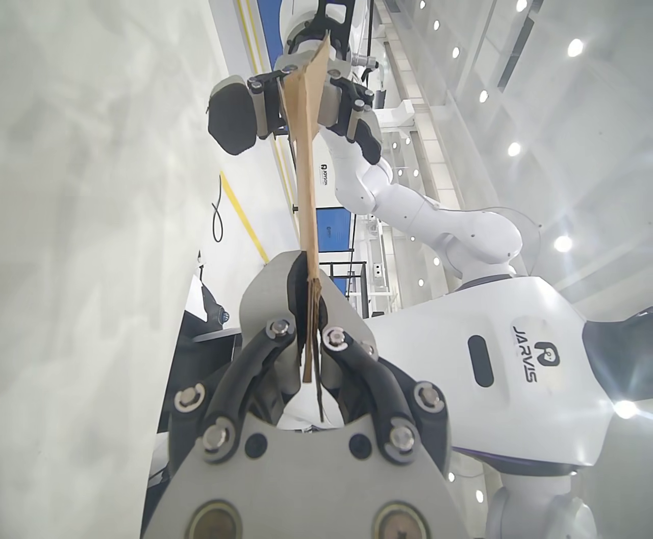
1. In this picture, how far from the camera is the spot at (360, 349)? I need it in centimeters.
around 8.4 cm
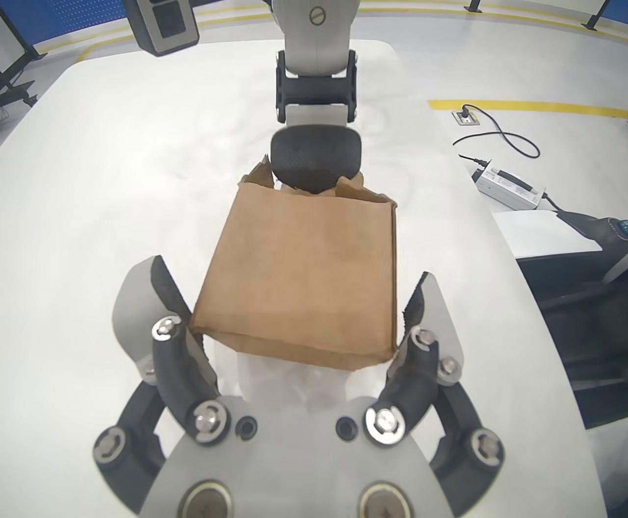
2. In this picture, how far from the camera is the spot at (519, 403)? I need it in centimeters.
around 14.5 cm
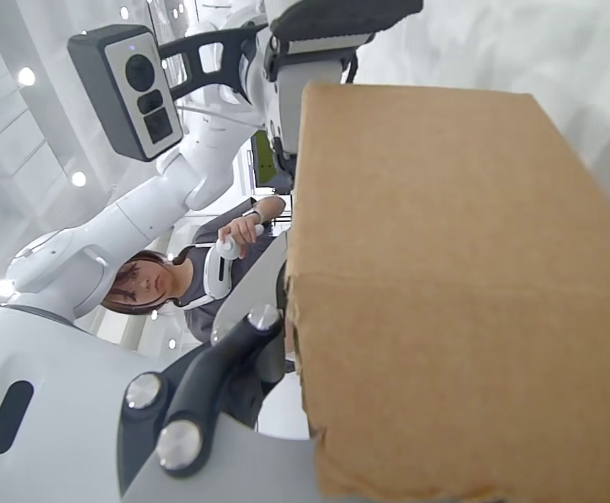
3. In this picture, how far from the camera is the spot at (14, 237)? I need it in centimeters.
around 401.8 cm
